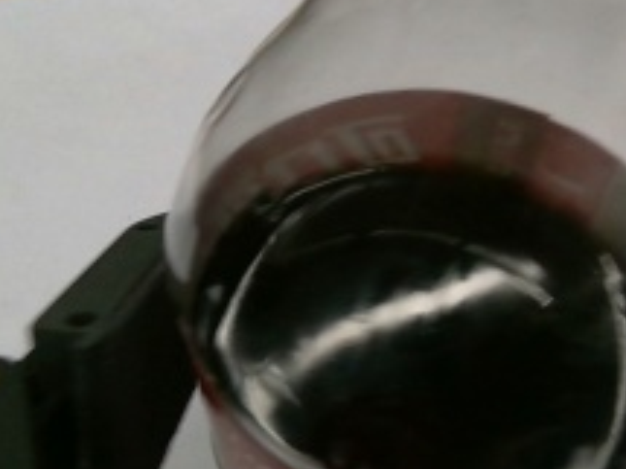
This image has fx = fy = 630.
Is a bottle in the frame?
Yep.
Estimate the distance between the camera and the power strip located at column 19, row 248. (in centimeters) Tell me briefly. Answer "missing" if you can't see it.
missing
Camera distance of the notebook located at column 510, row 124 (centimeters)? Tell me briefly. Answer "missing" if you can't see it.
missing
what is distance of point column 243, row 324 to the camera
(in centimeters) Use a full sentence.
Point column 243, row 324 appears at a camera distance of 7.0 centimeters.
